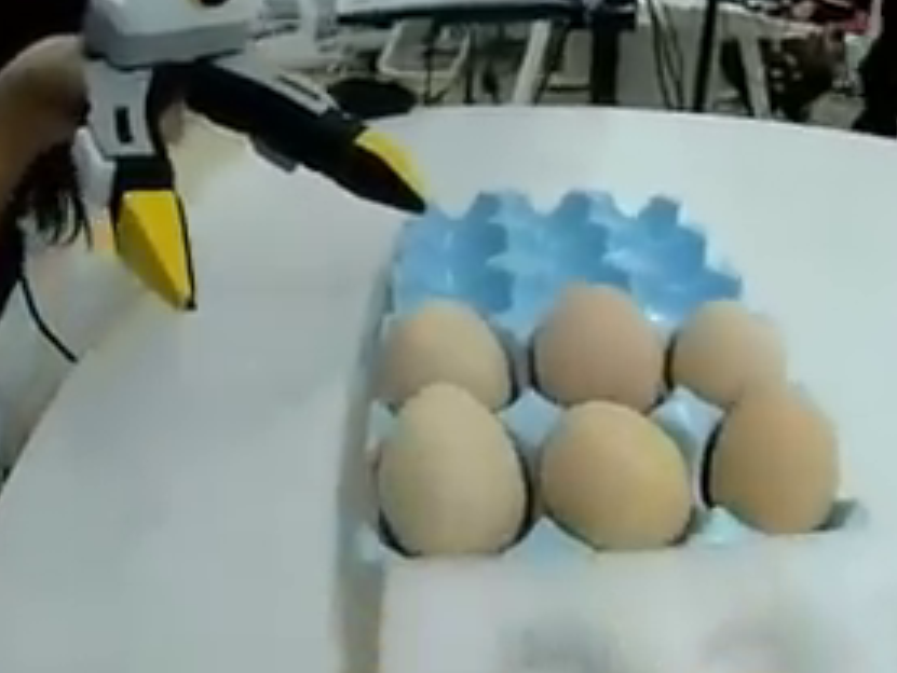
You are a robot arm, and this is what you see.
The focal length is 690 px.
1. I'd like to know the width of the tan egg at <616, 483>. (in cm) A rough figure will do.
Around 4 cm across.
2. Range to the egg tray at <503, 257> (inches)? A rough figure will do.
Roughly 11 in.
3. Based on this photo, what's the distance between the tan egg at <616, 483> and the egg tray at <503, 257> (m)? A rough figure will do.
Straight line: 0.14 m.
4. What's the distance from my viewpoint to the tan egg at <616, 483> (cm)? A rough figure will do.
Somewhere near 18 cm.
